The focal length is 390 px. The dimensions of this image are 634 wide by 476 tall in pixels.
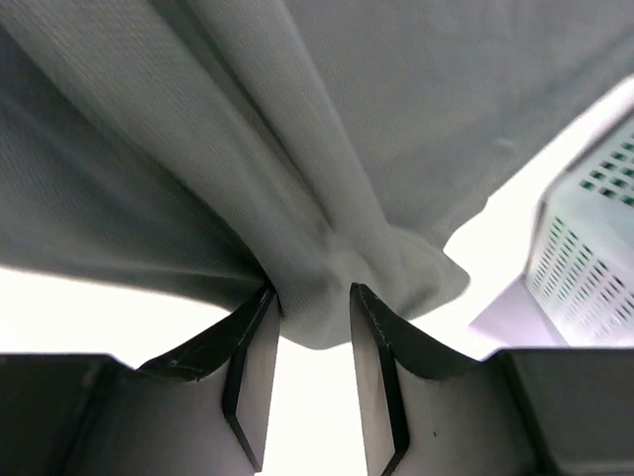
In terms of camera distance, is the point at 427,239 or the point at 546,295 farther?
the point at 546,295

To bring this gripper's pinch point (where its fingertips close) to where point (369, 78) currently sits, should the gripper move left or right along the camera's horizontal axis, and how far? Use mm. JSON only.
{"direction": "right", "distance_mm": 19}

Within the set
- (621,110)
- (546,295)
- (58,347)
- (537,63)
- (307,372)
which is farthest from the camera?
(546,295)

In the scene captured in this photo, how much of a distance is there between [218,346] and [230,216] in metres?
0.049

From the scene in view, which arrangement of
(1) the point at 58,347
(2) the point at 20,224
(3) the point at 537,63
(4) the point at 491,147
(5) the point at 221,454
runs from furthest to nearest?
(4) the point at 491,147 > (3) the point at 537,63 > (1) the point at 58,347 > (2) the point at 20,224 > (5) the point at 221,454

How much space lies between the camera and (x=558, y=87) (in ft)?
0.665

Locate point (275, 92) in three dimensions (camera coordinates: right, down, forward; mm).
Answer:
(-11, -40, 110)

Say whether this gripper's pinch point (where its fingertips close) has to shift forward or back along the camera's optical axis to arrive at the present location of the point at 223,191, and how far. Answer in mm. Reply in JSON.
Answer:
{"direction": "back", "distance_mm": 31}

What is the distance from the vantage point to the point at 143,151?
0.104 metres

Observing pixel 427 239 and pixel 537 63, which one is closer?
pixel 537 63

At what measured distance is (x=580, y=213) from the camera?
27.0 cm

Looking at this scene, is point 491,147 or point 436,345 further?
point 491,147

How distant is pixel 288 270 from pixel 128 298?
5.6 centimetres

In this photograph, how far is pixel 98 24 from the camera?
0.081 metres

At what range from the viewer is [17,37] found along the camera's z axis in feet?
0.249

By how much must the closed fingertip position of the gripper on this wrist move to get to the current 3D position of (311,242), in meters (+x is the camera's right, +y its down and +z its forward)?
(-0.001, -0.018, 0.001)

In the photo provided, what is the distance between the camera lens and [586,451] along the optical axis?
0.028m

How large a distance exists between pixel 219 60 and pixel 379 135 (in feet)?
0.229

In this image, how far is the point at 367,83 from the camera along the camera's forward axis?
13.3 cm

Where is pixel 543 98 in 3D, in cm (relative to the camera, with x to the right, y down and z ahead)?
(12.0, -7.2, 20.1)

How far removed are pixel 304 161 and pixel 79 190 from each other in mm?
66

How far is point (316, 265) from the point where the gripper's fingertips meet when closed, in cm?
1.0

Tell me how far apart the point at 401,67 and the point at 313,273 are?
0.082 metres

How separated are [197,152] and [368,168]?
0.073 meters

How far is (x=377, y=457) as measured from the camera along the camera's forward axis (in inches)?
3.24

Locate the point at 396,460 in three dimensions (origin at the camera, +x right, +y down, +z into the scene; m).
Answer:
(0.015, 0.040, 0.068)

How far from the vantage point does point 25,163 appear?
9.0 cm
